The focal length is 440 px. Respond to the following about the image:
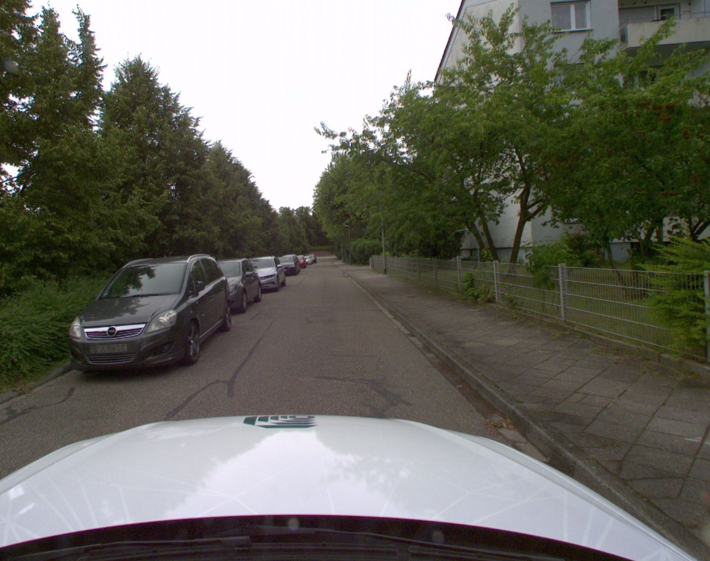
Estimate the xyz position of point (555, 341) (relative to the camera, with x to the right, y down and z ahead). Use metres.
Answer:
(2.65, 0.80, 6.74)

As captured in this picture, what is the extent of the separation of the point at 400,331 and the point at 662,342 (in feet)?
14.0

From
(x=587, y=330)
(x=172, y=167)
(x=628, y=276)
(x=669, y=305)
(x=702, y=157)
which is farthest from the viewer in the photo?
(x=172, y=167)

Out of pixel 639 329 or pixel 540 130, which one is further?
pixel 540 130

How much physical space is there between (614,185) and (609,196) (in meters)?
0.22

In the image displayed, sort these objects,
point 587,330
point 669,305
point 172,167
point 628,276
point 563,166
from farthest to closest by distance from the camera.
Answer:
point 172,167
point 563,166
point 587,330
point 628,276
point 669,305

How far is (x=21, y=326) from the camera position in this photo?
5.80m

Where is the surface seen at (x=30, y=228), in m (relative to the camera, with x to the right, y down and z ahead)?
(-6.21, -0.94, 7.31)

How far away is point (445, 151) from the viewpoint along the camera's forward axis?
11.4m

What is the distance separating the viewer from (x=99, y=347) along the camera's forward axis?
519 centimetres

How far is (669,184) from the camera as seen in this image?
8.19m

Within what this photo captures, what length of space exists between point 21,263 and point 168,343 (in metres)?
4.69

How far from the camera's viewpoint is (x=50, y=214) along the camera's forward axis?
31.4 feet

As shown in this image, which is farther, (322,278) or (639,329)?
(322,278)

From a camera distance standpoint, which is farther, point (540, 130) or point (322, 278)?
point (322, 278)

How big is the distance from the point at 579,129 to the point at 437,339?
6483 mm

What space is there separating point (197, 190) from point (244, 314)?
392 inches

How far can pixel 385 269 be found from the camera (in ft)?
83.6

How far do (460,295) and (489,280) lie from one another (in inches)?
65.6

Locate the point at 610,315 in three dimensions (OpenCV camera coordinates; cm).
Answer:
(350, 46, 708)

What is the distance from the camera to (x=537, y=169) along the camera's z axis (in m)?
10.5

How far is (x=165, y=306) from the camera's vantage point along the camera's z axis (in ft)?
18.5

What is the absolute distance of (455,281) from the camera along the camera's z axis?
41.8ft
